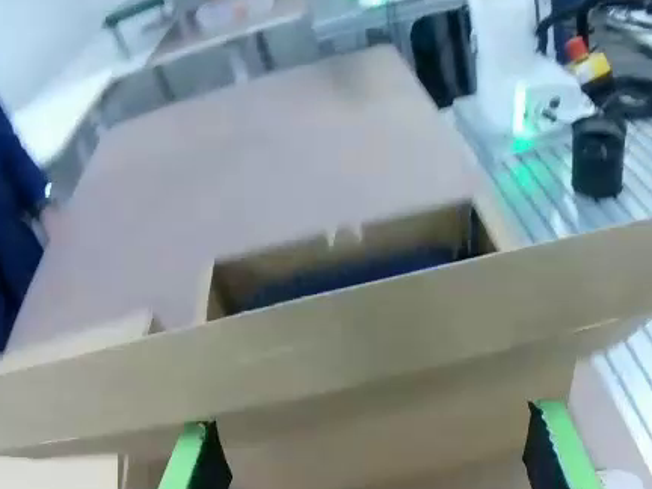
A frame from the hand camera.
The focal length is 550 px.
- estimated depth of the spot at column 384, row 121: 764mm
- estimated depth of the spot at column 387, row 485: 342mm
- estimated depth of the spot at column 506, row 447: 334mm
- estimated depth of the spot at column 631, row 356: 520mm
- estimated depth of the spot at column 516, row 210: 760mm
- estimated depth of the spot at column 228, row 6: 2326mm
